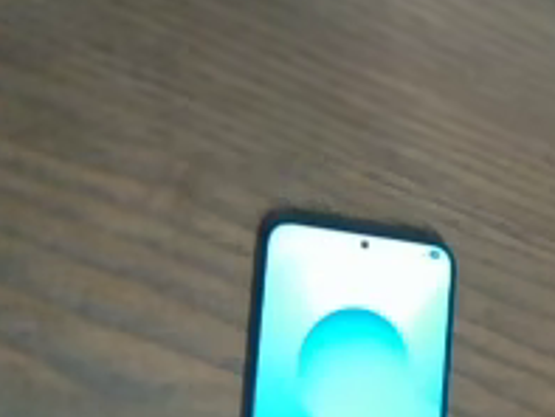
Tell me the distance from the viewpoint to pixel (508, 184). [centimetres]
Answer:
about 36 centimetres
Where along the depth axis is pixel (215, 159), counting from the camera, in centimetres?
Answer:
about 32 centimetres
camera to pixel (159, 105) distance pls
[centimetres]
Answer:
about 31 centimetres
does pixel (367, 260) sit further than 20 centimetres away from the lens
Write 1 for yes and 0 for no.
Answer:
1
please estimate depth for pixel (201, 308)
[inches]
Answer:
about 12 inches
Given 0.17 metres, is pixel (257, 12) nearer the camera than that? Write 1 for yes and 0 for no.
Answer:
0
